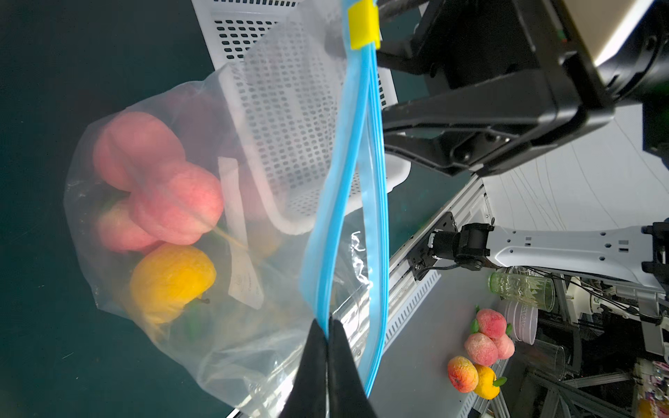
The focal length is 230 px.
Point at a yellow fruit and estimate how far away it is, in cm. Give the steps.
Location: (175, 273)
Edges: (147, 255), (189, 302)
Span in pixels = √((189 - 147)² + (302 - 255)²) = 63 px
True span ≈ 6.6 cm
Depth = focal length × true span / span in pixels = 230 × 6.6 / 63 = 24.1 cm
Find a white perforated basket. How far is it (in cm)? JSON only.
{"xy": [235, 22], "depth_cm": 33.8}
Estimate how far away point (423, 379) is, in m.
0.559
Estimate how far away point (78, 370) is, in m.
0.253
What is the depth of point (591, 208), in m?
0.596
